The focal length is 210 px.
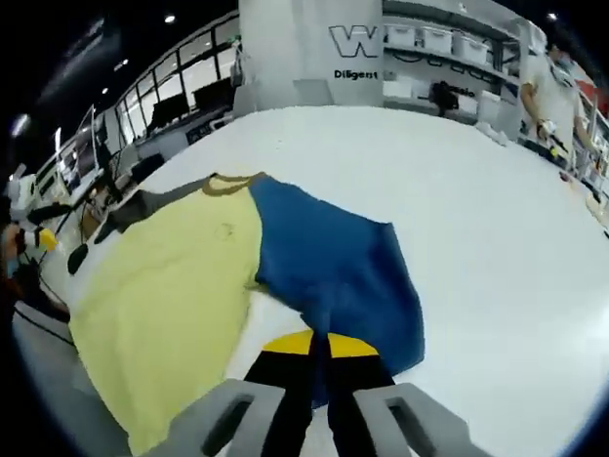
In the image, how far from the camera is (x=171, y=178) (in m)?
0.468

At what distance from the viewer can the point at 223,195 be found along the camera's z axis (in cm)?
32.3

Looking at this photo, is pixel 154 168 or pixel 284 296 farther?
pixel 154 168

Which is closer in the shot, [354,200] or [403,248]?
[403,248]

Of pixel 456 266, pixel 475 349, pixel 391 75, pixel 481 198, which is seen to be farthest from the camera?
pixel 391 75

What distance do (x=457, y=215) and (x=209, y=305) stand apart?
1.043ft

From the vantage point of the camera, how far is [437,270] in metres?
0.171

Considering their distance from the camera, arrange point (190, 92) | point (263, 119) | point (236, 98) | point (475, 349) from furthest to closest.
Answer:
point (190, 92), point (236, 98), point (263, 119), point (475, 349)

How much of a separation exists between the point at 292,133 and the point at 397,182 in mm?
370

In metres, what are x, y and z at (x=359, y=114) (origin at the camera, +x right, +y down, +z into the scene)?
(0.204, -0.438, 0.682)

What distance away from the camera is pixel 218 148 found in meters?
0.563

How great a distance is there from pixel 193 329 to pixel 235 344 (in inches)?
1.91

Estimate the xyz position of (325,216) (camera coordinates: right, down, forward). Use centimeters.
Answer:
(2.5, -1.5, 24.7)

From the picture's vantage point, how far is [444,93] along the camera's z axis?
4.381 ft

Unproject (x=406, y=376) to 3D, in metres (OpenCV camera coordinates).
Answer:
(0.073, 0.108, 0.108)

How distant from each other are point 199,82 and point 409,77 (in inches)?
138.27

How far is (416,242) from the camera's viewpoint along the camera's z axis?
201 mm

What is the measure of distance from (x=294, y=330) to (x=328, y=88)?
2232 millimetres

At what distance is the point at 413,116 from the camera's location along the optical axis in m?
0.663

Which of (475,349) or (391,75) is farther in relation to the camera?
(391,75)

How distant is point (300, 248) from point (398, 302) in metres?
0.111

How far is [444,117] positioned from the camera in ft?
4.507

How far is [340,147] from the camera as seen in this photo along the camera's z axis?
0.418 m
